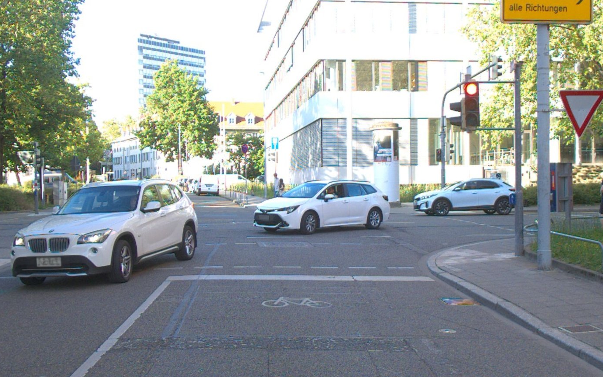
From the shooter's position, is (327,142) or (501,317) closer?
(501,317)

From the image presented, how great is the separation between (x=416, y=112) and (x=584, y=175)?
11.3 metres

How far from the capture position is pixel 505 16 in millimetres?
10785

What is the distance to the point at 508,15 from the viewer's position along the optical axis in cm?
1111

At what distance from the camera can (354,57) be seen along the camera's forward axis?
4718 centimetres

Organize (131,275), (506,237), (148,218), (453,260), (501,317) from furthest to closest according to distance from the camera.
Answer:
(506,237), (453,260), (148,218), (131,275), (501,317)

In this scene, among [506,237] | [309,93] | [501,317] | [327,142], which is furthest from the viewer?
[309,93]

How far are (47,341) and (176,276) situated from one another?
13.9 feet

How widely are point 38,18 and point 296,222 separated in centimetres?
1970

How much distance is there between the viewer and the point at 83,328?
757 cm

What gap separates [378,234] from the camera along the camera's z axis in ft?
63.1

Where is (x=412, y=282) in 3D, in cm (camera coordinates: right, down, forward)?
(173, 140, 1102)

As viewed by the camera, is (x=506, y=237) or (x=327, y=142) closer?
(x=506, y=237)

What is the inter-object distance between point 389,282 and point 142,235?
4081mm

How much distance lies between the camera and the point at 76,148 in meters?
54.5

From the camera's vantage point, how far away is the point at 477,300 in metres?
9.56

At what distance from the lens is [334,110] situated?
47.0 m

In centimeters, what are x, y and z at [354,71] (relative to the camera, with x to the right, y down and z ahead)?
(357, -752, 4739)

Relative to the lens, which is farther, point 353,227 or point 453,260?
point 353,227

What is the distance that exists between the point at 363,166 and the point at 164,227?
3552 centimetres

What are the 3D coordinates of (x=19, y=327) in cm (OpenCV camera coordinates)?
(-316, 148, 791)

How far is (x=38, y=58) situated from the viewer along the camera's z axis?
3278 cm

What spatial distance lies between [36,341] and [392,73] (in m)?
48.1
